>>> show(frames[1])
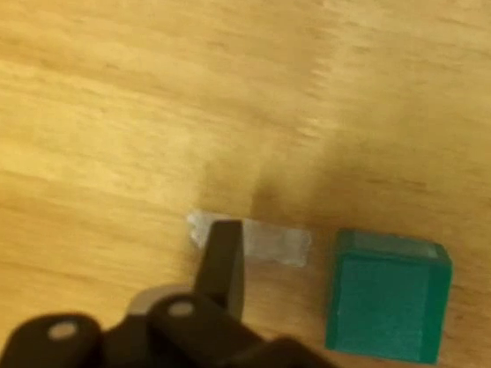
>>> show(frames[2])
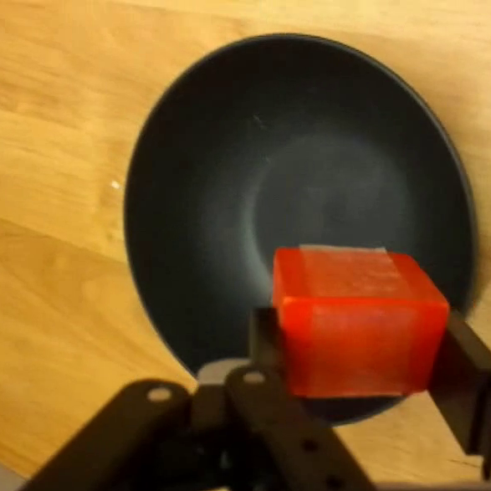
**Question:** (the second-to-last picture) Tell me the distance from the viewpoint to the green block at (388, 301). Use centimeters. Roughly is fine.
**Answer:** 19 cm

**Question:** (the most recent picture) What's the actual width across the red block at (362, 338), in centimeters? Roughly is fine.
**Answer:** 4 cm

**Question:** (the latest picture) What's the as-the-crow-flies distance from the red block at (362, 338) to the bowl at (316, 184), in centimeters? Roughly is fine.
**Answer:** 17 cm

